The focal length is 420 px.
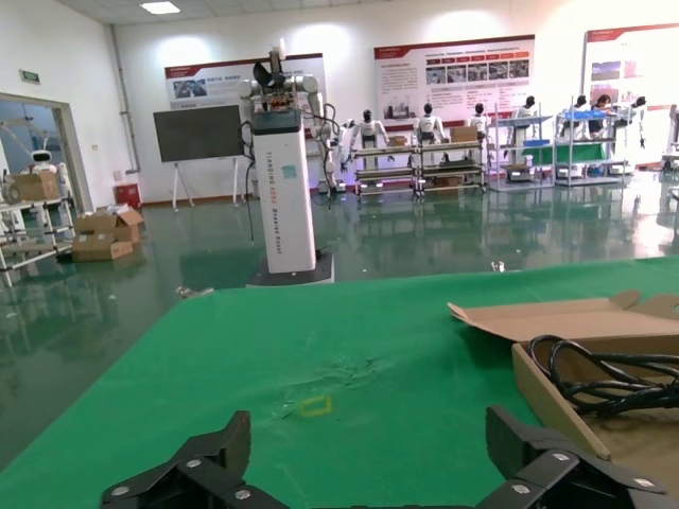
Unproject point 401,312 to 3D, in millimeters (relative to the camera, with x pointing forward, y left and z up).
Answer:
(729, -114, -105)

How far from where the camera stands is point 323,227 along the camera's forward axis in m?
4.65

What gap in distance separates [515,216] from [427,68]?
10.656 feet

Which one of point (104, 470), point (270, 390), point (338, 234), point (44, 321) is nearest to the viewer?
point (104, 470)

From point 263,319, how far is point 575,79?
7342 millimetres

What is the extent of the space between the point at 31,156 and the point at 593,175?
7664 millimetres

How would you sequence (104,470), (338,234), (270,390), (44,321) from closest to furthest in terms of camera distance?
(104,470), (270,390), (44,321), (338,234)

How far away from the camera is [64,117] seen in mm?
5828

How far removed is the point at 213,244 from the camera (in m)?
4.61

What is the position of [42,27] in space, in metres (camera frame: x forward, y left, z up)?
(5.444, 3.881, 2.981)

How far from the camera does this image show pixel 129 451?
0.45 meters

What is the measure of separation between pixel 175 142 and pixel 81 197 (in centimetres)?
162.2

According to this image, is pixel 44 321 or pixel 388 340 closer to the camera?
pixel 388 340

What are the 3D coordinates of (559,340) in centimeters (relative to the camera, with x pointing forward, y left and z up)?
(48.2, -26.0, -10.3)

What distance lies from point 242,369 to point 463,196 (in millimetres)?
5326

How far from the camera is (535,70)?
6372 mm

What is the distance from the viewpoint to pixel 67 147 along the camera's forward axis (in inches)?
233.92

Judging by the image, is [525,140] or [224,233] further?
[525,140]

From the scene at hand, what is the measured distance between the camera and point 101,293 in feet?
11.39

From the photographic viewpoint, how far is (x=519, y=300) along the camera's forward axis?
748 millimetres

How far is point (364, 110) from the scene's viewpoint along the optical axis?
6.63m

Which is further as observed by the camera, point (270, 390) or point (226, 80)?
point (226, 80)

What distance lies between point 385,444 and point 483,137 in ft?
20.17
